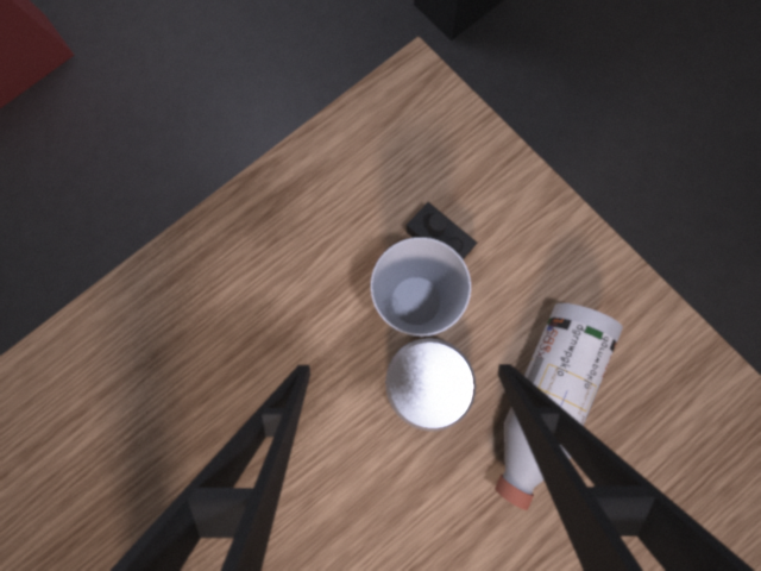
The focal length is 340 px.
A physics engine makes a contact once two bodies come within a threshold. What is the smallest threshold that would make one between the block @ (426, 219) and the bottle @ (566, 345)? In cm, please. 9.6 centimetres
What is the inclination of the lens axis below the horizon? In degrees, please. 80°
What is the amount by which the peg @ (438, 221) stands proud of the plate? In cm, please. 2.3 centimetres
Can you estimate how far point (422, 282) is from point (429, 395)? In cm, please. 11.7 centimetres
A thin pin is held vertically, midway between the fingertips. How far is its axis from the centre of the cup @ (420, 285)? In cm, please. 5.6 centimetres
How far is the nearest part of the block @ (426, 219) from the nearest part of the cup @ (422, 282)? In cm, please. 1.9 centimetres
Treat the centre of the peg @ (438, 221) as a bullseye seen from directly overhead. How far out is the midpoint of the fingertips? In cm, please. 13.1 centimetres
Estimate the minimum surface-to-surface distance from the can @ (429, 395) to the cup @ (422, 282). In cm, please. 0.9 centimetres
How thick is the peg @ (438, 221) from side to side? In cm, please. 1.7 centimetres
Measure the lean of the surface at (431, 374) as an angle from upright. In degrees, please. 90°
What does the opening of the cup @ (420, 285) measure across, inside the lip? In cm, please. 7.6 centimetres
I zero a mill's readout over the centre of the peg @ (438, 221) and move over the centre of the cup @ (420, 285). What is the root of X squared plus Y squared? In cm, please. 7.4 centimetres
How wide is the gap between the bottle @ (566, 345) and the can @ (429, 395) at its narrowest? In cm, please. 3.4 centimetres
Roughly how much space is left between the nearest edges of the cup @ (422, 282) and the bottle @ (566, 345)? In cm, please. 9.0 centimetres
